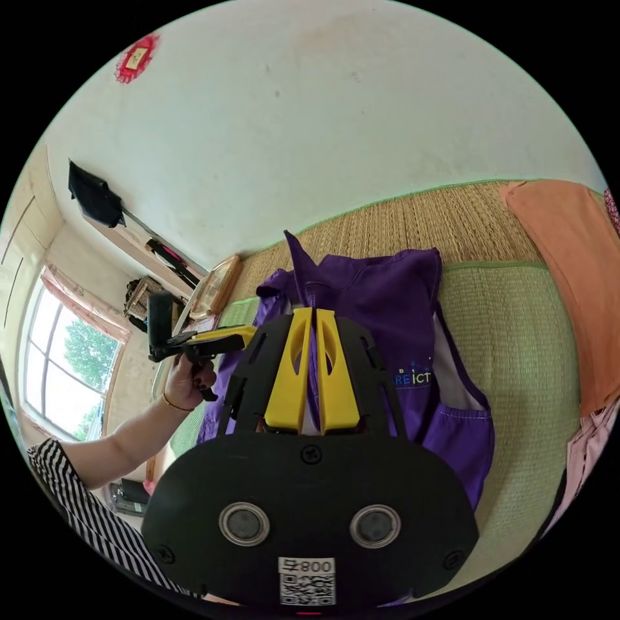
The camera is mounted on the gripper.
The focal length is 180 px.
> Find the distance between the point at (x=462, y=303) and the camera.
Roughly 21.0cm
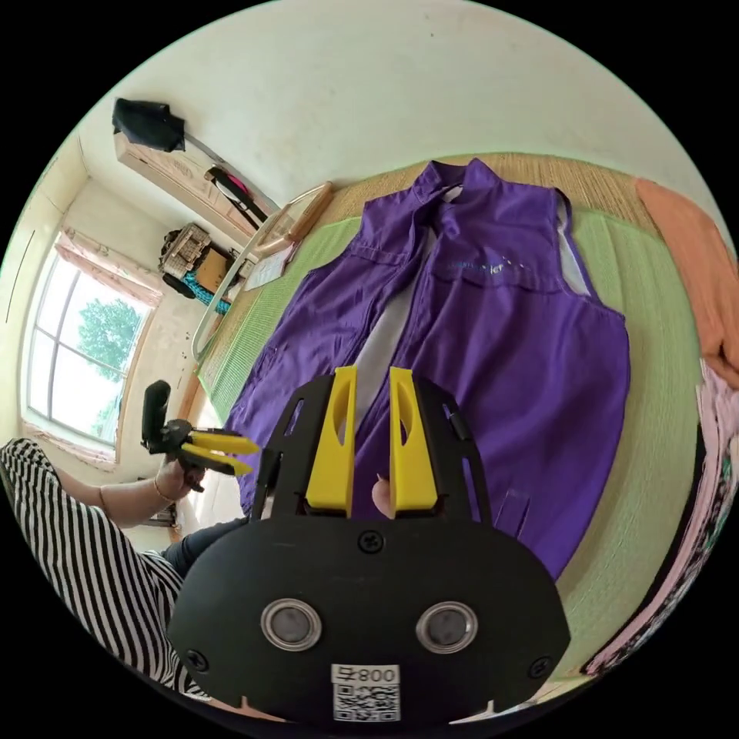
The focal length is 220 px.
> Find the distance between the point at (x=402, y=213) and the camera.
Roughly 41.1cm
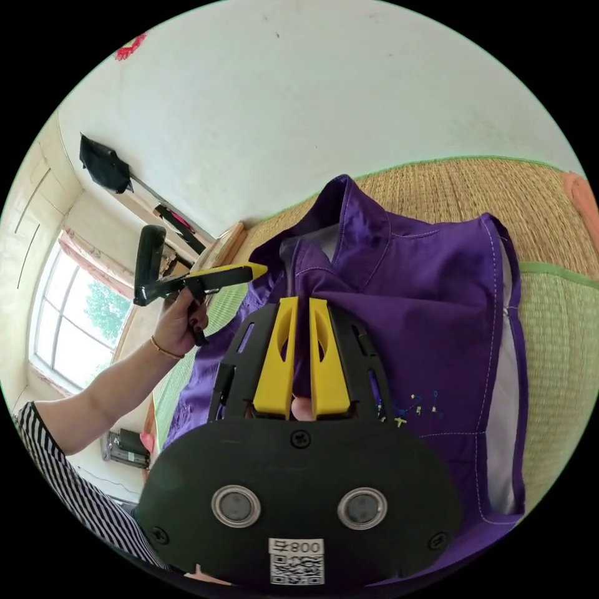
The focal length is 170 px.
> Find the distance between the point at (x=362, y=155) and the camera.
Roughly 29.1cm
